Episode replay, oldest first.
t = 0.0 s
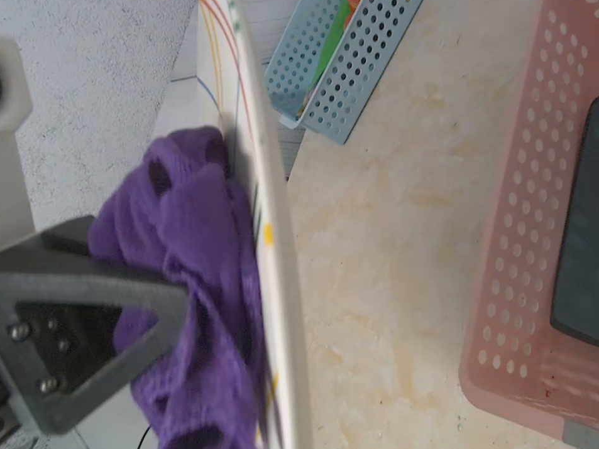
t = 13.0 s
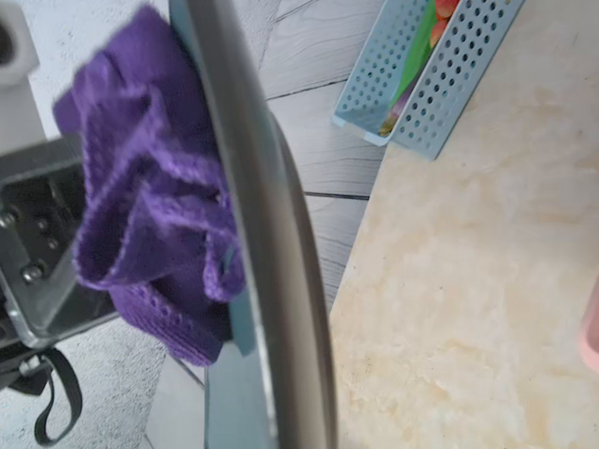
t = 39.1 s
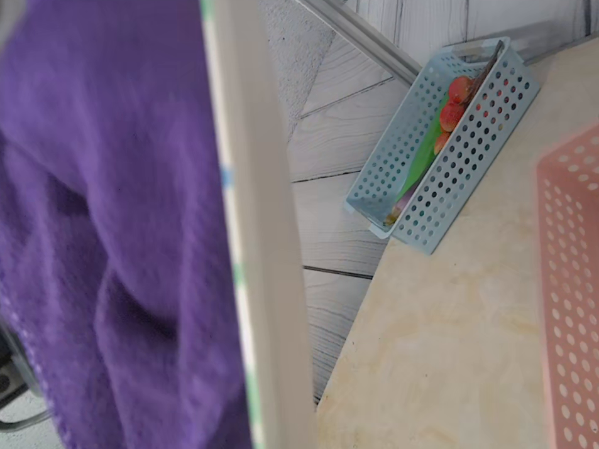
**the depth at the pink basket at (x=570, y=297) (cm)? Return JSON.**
{"result_cm": 35.2}

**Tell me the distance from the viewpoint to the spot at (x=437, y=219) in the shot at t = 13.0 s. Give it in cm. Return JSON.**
{"result_cm": 51.5}

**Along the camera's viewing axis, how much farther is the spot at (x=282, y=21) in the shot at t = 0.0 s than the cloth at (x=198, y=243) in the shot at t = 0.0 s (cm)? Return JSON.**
{"result_cm": 56.9}

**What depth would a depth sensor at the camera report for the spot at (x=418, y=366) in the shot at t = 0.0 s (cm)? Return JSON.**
{"result_cm": 38.5}

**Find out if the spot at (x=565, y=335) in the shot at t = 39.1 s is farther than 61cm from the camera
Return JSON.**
{"result": false}

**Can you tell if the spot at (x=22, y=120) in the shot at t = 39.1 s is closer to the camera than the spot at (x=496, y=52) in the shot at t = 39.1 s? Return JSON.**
{"result": true}

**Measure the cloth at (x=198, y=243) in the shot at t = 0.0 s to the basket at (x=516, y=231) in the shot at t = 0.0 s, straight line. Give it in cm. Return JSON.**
{"result_cm": 25.7}

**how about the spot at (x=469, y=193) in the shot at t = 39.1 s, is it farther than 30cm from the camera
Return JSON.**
{"result": true}

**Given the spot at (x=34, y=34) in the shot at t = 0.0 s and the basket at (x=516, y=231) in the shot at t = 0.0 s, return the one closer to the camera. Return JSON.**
{"result": "basket at (x=516, y=231) in the shot at t = 0.0 s"}

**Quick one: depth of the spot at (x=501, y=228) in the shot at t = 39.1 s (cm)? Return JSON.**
{"result_cm": 51.7}

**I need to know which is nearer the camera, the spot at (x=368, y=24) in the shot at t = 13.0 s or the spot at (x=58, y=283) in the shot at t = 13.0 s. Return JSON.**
{"result": "spot at (x=58, y=283) in the shot at t = 13.0 s"}

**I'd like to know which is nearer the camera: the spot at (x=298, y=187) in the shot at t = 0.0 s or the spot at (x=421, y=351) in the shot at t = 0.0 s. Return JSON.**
{"result": "spot at (x=421, y=351) in the shot at t = 0.0 s"}

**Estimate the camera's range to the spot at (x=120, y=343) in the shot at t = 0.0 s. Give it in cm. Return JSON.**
{"result_cm": 14.5}

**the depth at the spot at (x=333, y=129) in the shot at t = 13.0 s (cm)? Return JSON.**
{"result_cm": 67.2}

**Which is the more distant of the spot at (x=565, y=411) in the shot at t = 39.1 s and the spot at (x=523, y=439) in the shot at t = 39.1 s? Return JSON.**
{"result": "spot at (x=523, y=439) in the shot at t = 39.1 s"}

